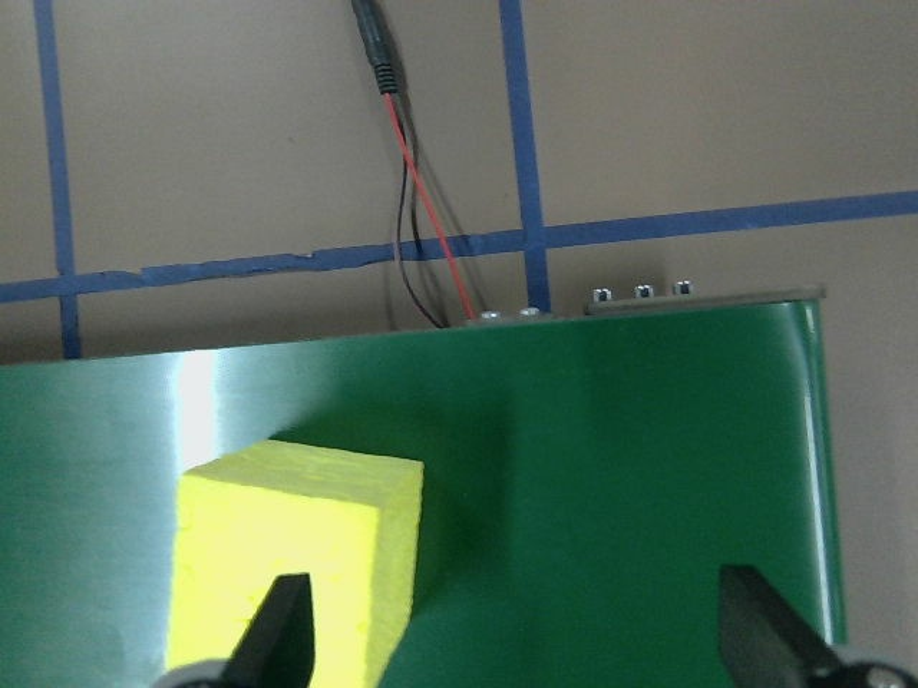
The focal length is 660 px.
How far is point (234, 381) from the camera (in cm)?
24.9
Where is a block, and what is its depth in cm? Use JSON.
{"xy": [294, 559], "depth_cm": 19.2}
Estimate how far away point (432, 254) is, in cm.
31.1
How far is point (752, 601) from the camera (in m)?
0.13
